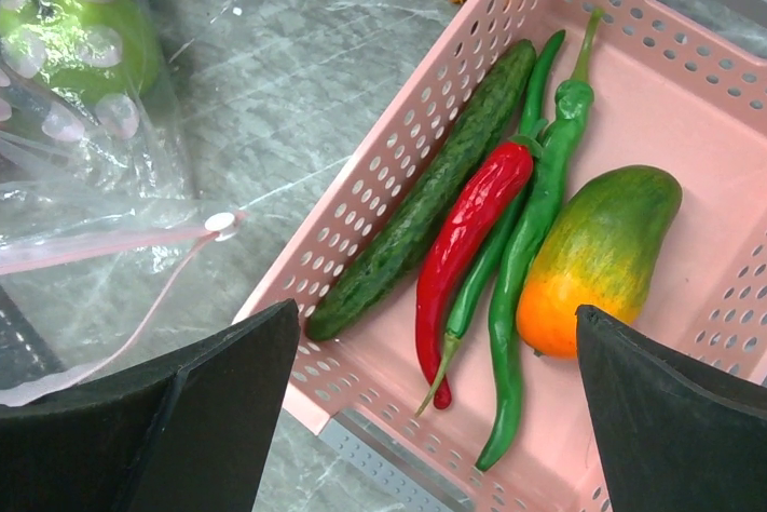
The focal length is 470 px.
sideways move to the green apple:
Left by 8.9 in
camera depth of the green apple:
11.3 in
